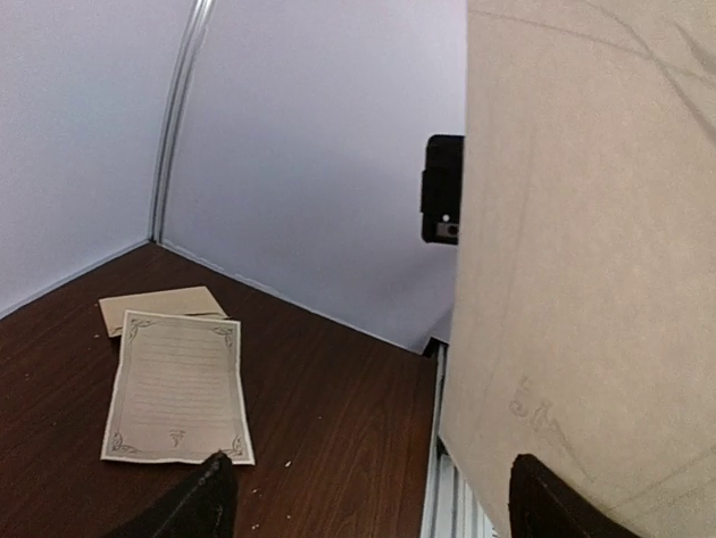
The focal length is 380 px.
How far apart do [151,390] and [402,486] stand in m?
0.363

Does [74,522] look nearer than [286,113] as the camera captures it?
Yes

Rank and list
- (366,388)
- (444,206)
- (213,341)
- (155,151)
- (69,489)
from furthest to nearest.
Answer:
(155,151) > (366,388) > (213,341) > (69,489) > (444,206)

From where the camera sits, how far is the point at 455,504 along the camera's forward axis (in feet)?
1.429

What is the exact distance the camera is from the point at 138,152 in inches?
27.55

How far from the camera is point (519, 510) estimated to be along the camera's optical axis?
0.079 m

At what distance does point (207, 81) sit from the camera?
0.724 metres

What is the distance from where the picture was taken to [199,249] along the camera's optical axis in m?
0.855

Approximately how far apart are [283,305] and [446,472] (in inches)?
17.64

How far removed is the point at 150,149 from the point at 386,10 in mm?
570

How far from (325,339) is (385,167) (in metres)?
0.340

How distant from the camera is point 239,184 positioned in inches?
30.75

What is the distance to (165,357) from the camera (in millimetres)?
505

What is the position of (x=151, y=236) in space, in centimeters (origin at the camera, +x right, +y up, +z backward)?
(-50.7, 8.3, -84.9)

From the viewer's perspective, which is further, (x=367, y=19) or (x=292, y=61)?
(x=292, y=61)

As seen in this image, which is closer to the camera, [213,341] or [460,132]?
[213,341]

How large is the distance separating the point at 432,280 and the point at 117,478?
2.071 ft

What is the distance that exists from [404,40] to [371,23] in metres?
0.072

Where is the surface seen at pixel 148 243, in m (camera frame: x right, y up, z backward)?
(-0.488, 0.061, -0.802)

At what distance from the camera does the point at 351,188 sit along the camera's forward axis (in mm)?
729

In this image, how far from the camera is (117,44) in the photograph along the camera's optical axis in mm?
515

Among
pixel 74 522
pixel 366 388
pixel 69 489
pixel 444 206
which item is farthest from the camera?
pixel 366 388

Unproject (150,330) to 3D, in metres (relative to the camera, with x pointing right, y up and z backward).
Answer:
(-0.310, -0.089, -0.510)
